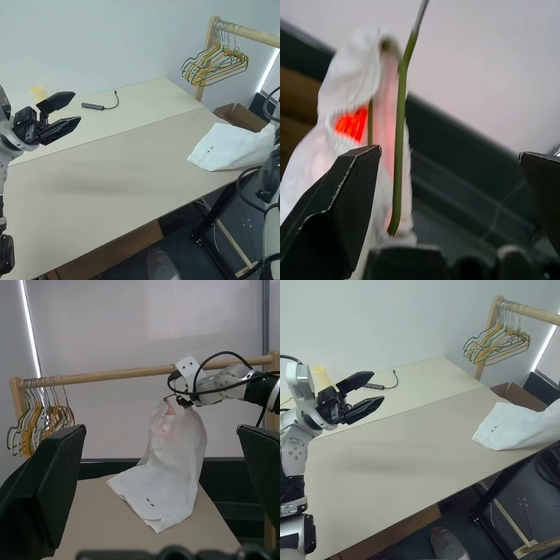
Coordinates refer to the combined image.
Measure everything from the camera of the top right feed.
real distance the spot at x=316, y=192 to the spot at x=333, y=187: 0.4 cm
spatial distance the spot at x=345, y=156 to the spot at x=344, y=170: 0.9 cm
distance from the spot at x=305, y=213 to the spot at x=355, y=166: 2.0 cm
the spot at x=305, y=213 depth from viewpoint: 6.0 cm
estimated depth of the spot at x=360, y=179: 7.8 cm
